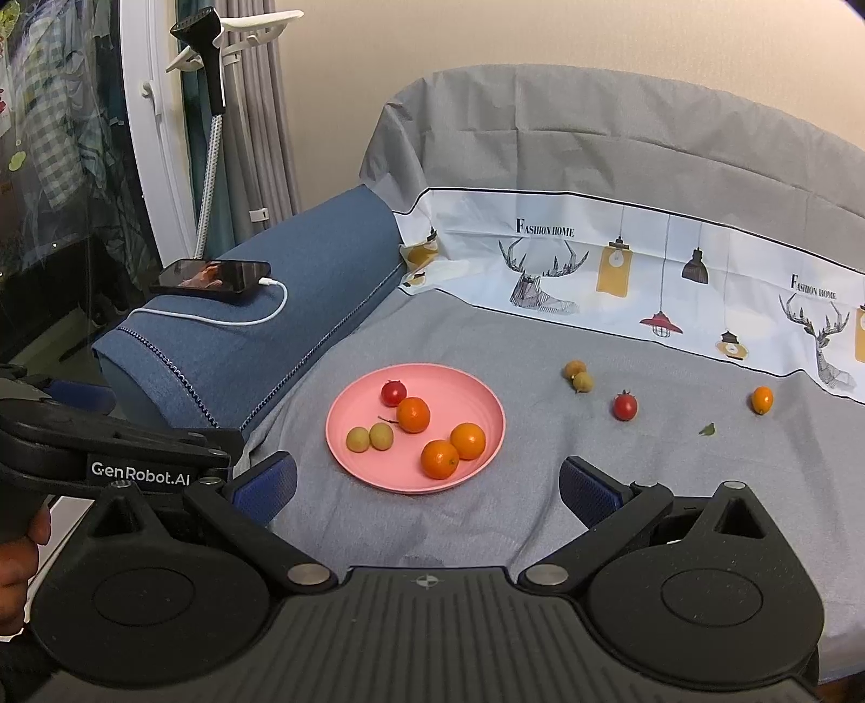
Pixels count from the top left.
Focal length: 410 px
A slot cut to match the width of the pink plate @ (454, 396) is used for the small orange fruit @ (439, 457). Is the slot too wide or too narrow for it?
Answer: too wide
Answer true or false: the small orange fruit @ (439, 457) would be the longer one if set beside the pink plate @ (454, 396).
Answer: false
